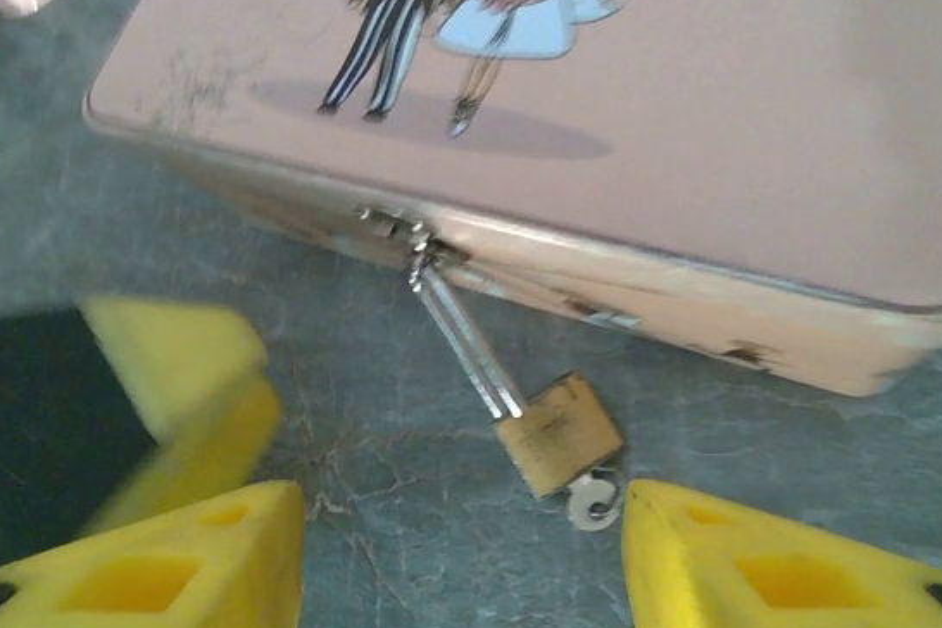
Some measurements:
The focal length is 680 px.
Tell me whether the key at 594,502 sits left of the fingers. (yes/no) no
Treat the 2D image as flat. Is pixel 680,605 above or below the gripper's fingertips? below
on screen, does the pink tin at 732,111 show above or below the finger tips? above
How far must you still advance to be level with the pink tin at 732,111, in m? 0.067 metres
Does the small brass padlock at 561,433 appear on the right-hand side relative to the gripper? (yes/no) yes
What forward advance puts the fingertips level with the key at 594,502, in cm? 7.8 centimetres
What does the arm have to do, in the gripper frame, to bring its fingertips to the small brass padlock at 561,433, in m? 0.028 metres right, 0.057 metres down and 0.083 metres forward
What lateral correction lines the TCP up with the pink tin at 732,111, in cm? 5.4 centimetres right
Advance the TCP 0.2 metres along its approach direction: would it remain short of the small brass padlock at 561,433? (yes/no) no
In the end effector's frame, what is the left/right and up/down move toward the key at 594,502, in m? 0.038 metres right and 0.079 metres down
